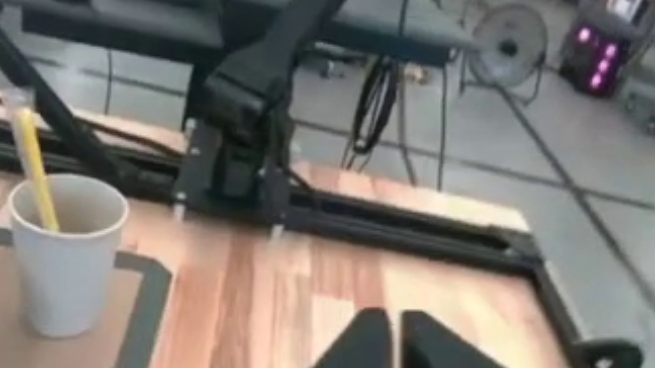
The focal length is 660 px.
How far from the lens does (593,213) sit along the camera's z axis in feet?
10.20

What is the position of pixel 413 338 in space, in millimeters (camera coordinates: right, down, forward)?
(12, 22, 91)

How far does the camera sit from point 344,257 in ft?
2.36

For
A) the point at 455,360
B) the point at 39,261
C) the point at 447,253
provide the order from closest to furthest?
the point at 455,360, the point at 39,261, the point at 447,253

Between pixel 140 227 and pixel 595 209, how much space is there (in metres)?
2.92

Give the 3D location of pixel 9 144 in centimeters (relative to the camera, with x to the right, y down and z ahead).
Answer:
(-33.8, -4.1, 70.0)

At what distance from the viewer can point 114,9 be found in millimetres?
1013

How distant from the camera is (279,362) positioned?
551 millimetres

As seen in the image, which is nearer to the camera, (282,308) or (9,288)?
(9,288)

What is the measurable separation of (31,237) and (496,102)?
3978 millimetres

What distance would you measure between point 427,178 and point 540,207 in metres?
0.55

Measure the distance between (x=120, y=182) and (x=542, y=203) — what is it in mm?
2665

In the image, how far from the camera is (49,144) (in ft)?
2.36

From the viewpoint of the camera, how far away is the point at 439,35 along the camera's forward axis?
44.29 inches

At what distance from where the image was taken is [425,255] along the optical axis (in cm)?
76.2

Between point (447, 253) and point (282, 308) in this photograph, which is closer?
point (282, 308)

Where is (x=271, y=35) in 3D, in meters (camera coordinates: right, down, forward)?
(-0.058, -0.154, 0.694)

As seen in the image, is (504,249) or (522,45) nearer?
(504,249)

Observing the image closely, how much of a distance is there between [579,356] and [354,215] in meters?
0.29

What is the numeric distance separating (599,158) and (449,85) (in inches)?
39.17

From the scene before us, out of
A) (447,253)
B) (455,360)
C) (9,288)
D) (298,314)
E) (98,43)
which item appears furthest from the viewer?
(98,43)

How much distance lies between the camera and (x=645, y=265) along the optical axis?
9.170ft

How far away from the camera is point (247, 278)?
0.64 meters
